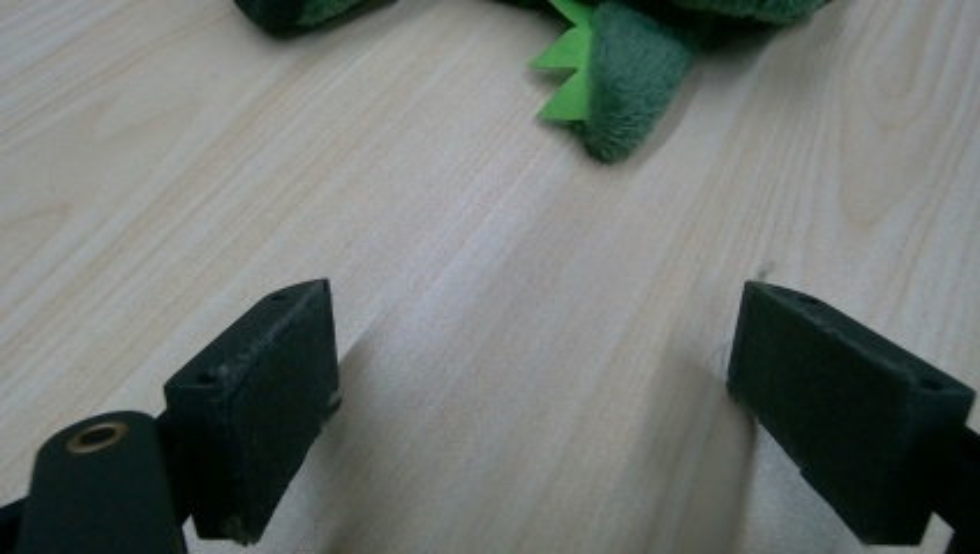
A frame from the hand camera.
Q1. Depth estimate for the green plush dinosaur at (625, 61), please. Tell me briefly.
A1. 126 mm, roughly.

